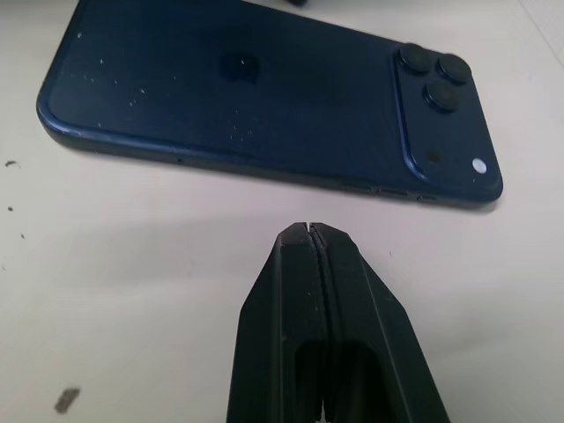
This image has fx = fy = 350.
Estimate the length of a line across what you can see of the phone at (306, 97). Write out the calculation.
Real size ~ 18.0 cm
Endpoints: (54, 59), (485, 125)
Size in the image = sqrt((485 - 54)**2 + (125 - 59)**2) = 436 px
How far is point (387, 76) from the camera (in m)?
0.159
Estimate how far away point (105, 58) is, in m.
0.122
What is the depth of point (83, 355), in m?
0.093
